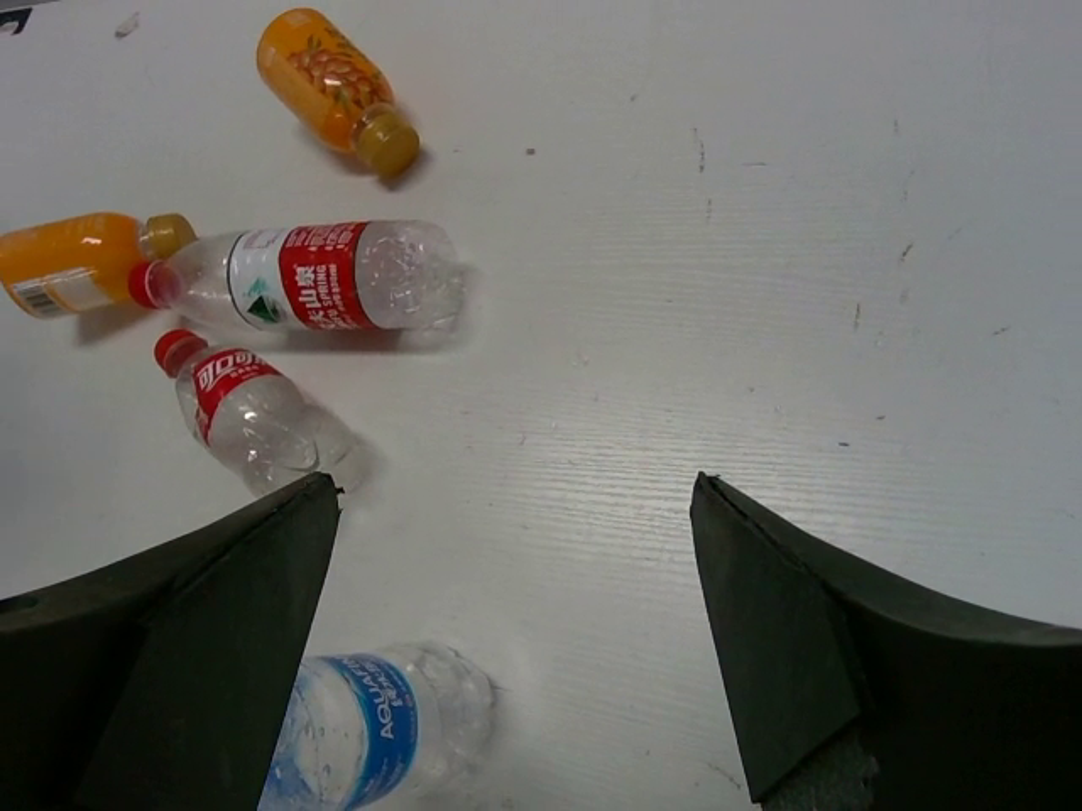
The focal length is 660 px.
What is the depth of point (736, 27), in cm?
41.7
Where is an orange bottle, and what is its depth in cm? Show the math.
Pixel: (313, 68)
Endpoints: (307, 126), (371, 63)
Span in pixels = √((371 - 307)² + (126 - 63)²) = 90 px
True span ≈ 5.9 cm
Distance from the camera = focal length × true span / span in pixels = 660 × 5.9 / 90 = 43.3 cm
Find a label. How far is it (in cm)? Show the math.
Pixel: (291, 274)
Endpoints: (295, 229), (303, 326)
Span in pixels = √((303 - 295)² + (326 - 229)²) = 97 px
True span ≈ 5.7 cm
Distance from the camera = focal length × true span / span in pixels = 660 × 5.7 / 97 = 38.8 cm
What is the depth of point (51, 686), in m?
0.06
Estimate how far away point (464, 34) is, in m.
0.49
